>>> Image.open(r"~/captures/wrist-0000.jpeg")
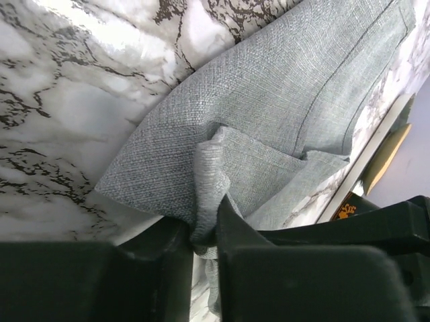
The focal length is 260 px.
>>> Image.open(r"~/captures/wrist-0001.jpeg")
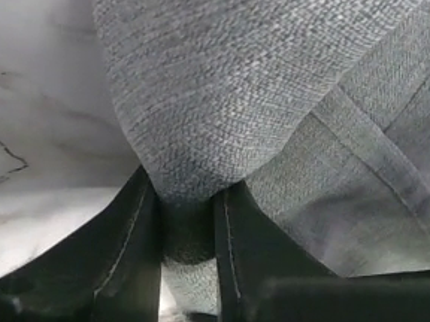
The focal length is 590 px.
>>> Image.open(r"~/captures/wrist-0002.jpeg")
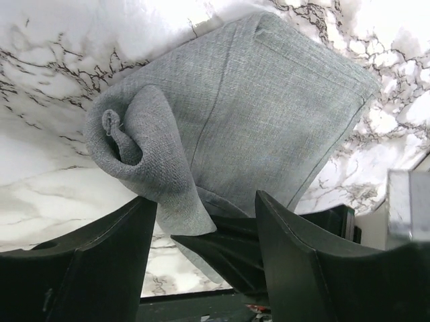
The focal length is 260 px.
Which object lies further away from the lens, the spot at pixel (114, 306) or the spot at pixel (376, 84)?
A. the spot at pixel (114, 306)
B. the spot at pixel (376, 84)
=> B
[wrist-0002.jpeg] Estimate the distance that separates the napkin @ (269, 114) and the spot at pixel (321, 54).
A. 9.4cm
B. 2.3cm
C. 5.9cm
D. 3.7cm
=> C
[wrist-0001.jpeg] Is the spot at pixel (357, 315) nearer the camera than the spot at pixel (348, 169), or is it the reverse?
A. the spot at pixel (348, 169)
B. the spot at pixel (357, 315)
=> B
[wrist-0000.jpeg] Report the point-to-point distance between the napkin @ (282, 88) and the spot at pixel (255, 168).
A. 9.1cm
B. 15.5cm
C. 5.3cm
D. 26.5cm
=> C
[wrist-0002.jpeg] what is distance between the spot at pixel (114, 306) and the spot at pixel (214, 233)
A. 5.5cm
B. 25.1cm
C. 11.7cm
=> C
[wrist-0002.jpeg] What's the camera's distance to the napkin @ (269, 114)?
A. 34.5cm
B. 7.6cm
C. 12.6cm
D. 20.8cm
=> D
